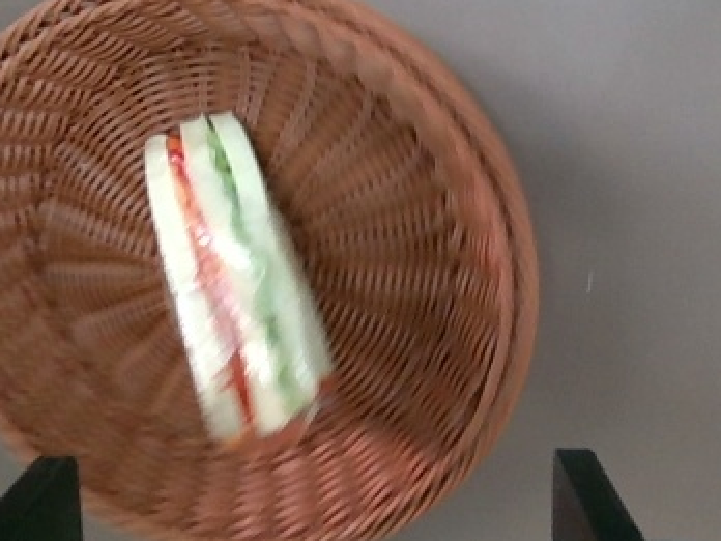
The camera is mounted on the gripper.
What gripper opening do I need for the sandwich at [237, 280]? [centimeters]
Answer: Roughly 5.5 cm.
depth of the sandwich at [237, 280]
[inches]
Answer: It's about 13.2 in away.
